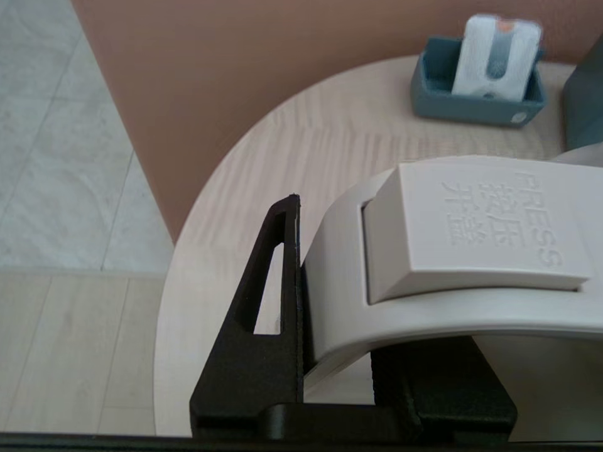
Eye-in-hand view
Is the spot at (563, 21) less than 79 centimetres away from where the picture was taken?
Yes.
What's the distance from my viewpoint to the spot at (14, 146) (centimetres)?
Roughly 125.9 centimetres.
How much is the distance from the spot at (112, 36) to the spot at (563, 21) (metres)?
Roughly 0.492 metres.
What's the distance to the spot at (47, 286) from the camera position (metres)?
Roughly 1.056 metres.
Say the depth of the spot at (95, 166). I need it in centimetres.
Roughly 125.1 centimetres.
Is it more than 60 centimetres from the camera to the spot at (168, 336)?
No.
